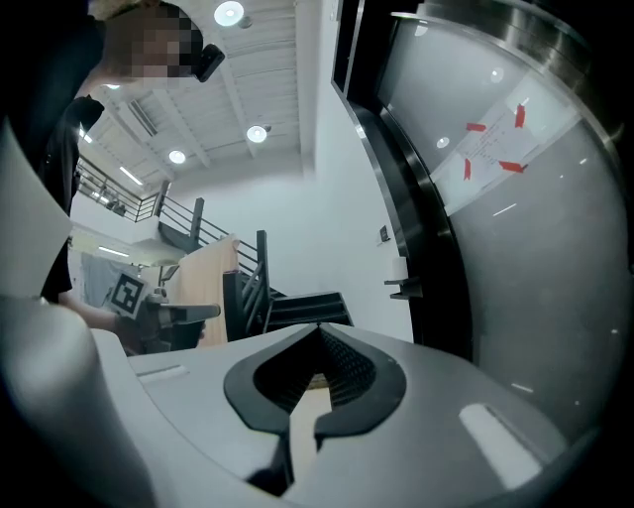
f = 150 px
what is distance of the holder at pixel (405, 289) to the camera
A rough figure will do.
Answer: Roughly 66 cm.
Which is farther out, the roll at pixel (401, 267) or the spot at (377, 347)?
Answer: The roll at pixel (401, 267), by depth.
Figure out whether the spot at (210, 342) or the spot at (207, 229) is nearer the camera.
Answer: Should be the spot at (210, 342).
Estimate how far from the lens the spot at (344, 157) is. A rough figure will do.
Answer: Approximately 149 cm.
